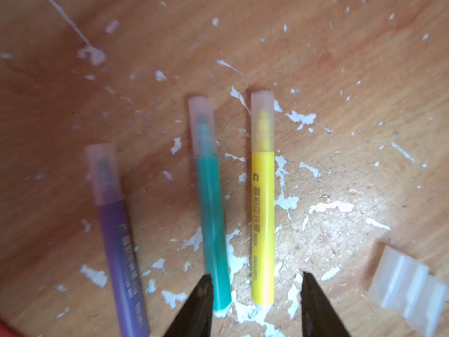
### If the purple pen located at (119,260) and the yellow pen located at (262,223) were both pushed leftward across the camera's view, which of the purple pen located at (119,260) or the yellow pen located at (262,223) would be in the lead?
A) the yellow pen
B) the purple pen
B

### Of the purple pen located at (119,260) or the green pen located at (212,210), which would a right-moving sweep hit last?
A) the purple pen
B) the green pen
B

